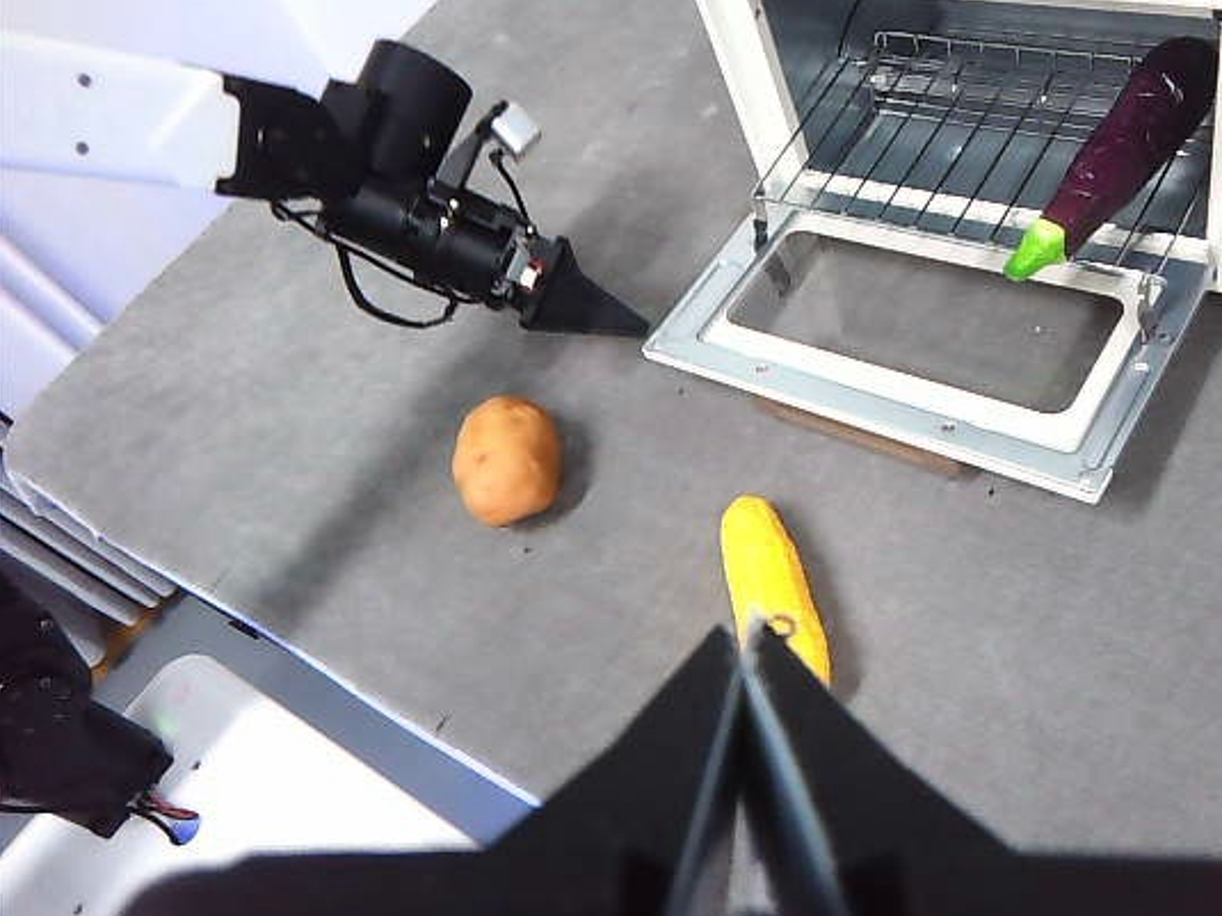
Can I get the width of the dark purple eggplant? (Unit: mm)
Answer:
36mm
For the dark purple eggplant and the oven door, whose distance to the camera is larger?
Answer:
The oven door
Measure the dark purple eggplant seen at (1127, 142) to the oven door seen at (926, 339), straight line. (Unit: mm)
Answer:
166mm
Could you tell me how long the dark purple eggplant is in the real world? (Unit: mm)
Answer:
139mm
